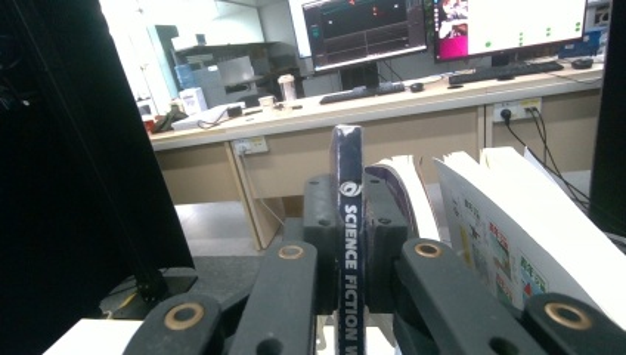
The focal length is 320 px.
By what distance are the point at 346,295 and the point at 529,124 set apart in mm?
1528

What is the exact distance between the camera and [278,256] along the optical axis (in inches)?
2.69

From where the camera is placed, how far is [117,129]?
130.9 cm

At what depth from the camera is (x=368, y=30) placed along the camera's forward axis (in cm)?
167.9

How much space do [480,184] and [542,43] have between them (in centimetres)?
172.1

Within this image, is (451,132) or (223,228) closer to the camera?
(451,132)

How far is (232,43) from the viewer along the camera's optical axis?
467.8 cm

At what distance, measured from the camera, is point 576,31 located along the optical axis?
55.51 inches

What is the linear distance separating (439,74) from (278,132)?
1.046 meters

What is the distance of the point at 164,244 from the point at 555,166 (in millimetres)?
1785

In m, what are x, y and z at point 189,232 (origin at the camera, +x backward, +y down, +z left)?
(-2.270, 0.386, 0.873)

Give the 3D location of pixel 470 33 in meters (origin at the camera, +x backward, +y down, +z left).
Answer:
(-1.556, -0.707, -0.767)

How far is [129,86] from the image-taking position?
48.83 inches

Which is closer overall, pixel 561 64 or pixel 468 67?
pixel 561 64

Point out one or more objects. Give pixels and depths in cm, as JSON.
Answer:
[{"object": "upright magazine", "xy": [349, 244], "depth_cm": 8.6}]

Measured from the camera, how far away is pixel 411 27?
164.4cm

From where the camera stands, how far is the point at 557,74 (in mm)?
1266

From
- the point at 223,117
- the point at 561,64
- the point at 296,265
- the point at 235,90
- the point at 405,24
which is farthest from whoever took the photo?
the point at 235,90
